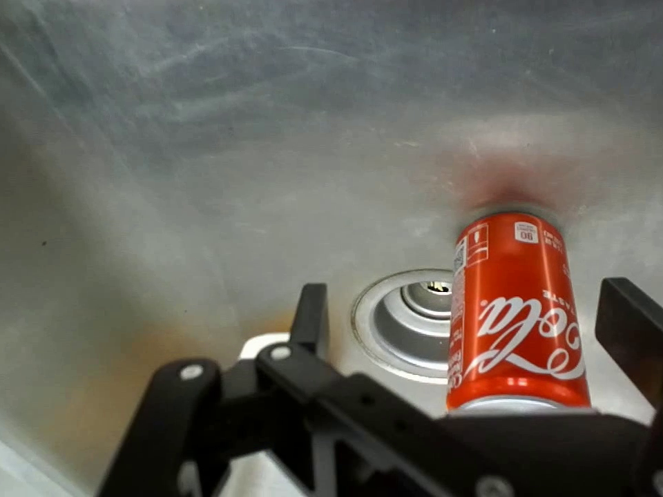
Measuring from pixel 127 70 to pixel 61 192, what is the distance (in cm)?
6.8

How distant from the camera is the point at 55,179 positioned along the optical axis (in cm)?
24.7

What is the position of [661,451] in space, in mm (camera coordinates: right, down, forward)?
(49, 30, 71)

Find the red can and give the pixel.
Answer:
(519, 311)

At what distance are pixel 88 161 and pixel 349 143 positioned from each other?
0.423 feet

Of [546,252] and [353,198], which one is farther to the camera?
[353,198]

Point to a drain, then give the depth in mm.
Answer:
(399, 346), 368 mm

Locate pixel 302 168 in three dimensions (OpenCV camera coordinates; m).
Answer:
(-0.014, -0.040, 0.253)

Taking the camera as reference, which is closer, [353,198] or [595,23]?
[595,23]

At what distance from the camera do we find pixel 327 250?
0.960 ft

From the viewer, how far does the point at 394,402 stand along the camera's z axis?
89 mm

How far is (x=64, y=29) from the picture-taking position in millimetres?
219

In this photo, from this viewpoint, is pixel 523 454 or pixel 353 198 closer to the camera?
pixel 523 454

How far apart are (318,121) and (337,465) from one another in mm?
169

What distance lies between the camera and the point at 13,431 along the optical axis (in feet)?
0.76

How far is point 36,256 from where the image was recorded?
0.783 feet

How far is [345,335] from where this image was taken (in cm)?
35.0

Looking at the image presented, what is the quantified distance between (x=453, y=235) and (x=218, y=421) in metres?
0.19

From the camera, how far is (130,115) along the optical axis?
0.25 m
